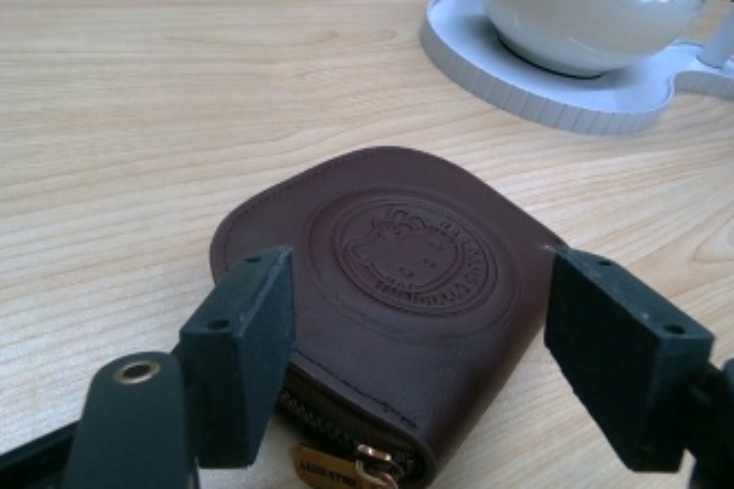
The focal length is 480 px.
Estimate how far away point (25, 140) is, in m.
0.18
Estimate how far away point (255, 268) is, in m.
0.09
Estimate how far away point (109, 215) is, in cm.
16.5
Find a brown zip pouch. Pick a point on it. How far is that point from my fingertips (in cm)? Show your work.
Where the fingertips would meet: pixel (419, 282), depth: about 11.2 cm
Brown zip pouch: pixel (423, 255), depth: about 14.1 cm
Ahead = object depth - fingertip depth = 14.1 - 11.2 = 2.9 cm
Right of the fingertips: about 0.4 cm
Down from the fingertips: about -0.6 cm
Straight-line distance = sqrt(ahead^2 + right^2 + down^2) = sqrt(2.9^2 + 0.4^2 + (-0.6)^2) = 3.0 cm
